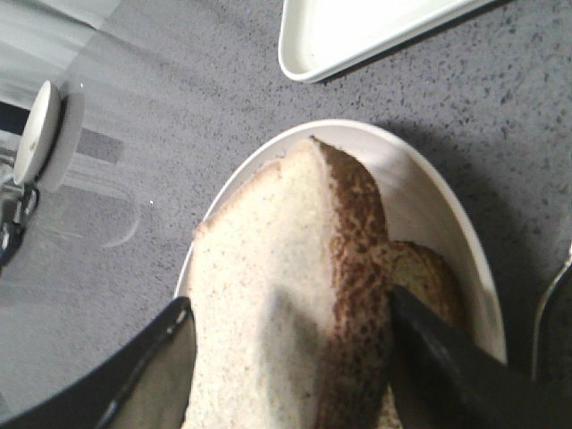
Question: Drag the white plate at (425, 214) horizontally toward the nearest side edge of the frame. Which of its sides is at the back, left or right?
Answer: left

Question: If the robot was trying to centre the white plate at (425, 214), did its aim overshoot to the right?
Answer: no

